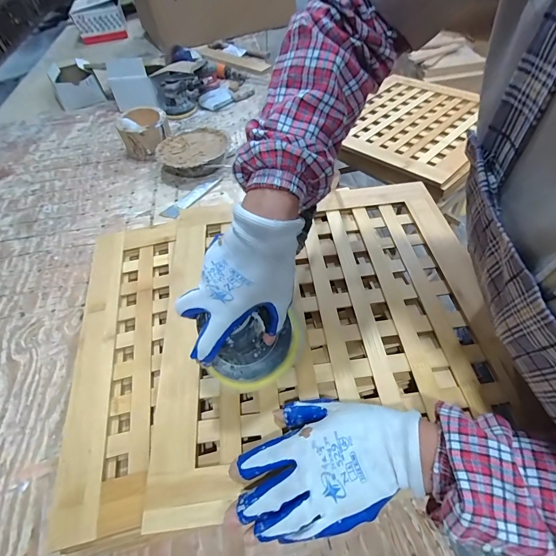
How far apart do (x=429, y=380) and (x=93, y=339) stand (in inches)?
16.02

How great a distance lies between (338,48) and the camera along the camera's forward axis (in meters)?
0.270

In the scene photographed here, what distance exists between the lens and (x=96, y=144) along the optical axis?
0.899 m

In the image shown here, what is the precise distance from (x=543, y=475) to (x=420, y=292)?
0.765 feet

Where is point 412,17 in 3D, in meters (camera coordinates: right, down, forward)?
(0.105, -0.204, 0.259)

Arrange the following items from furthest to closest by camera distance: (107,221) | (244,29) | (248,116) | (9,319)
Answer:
1. (244,29)
2. (248,116)
3. (107,221)
4. (9,319)

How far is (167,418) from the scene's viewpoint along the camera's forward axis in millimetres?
354

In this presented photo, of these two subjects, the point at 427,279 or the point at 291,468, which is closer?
the point at 291,468

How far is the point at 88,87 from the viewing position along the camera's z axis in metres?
1.021

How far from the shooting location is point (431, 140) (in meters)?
0.815

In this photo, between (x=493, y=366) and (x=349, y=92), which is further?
(x=493, y=366)

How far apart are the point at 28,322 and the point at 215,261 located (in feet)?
1.450

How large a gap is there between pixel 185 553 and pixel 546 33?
1.679 feet

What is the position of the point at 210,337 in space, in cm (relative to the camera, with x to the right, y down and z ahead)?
(-6.0, 5.3, 30.0)

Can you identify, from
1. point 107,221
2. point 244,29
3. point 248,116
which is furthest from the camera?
point 244,29

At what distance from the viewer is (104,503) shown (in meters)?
0.319

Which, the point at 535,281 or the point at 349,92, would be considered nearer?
the point at 535,281

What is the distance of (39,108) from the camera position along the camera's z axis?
104.7 centimetres

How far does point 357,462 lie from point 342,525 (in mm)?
51

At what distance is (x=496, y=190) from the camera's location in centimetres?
21.8

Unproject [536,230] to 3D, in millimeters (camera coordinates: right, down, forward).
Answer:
(146, -27, 188)

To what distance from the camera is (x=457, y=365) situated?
1.205 ft

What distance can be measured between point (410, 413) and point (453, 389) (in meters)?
0.093
